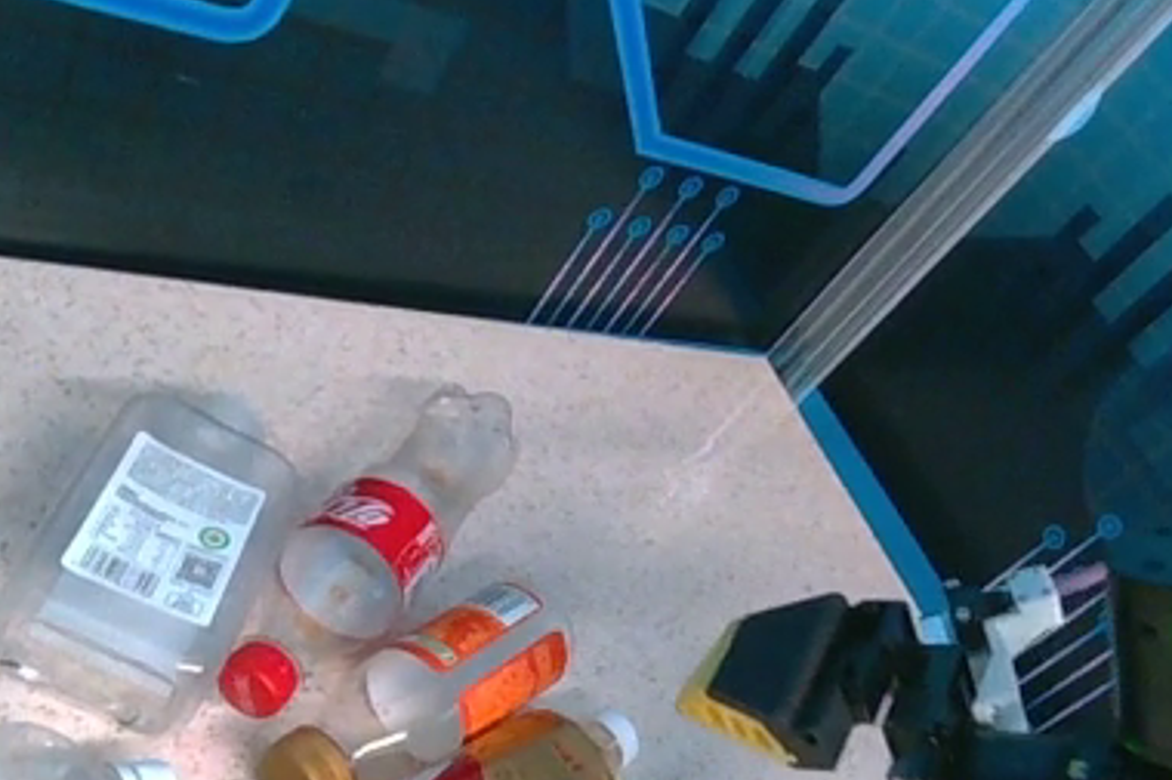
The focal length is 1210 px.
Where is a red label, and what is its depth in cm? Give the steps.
Pixel: (383, 513)
Edges: (336, 491), (436, 563)
Span in pixels = sqrt((436 - 336)^2 + (563 - 491)^2) = 123 px
Physical span: about 5.7 cm
Distance from the camera = focal length * physical span / span in pixels = 1210 * 5.7 / 123 = 56.1 cm
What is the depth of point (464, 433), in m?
0.637
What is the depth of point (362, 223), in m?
0.696
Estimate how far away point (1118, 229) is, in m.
0.837
